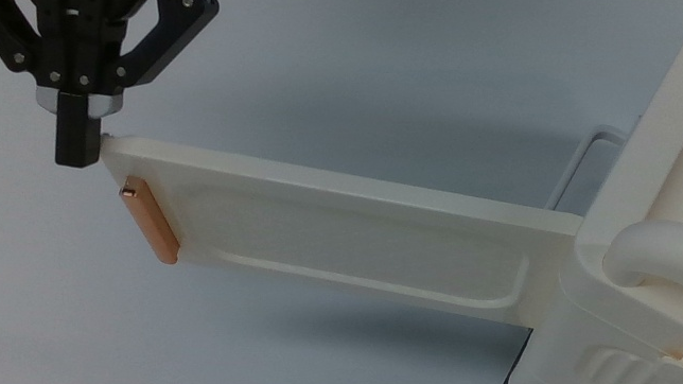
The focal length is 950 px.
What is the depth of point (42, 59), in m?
0.46
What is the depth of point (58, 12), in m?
0.45
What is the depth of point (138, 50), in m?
0.45
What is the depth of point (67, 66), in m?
0.46
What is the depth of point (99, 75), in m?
0.46
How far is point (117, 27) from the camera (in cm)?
47.1
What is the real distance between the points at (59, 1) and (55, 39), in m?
0.02
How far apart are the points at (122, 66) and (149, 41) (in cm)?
1.8
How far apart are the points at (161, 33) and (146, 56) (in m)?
0.01
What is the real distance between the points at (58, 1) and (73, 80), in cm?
4.0
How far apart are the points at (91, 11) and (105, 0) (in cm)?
0.9
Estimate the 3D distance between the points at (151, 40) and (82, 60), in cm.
3.6
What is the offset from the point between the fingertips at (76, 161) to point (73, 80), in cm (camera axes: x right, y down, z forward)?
0.3, -4.0, -1.3
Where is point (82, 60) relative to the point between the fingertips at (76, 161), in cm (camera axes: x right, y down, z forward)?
1.1, -4.7, -2.3
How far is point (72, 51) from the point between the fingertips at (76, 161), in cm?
5.5
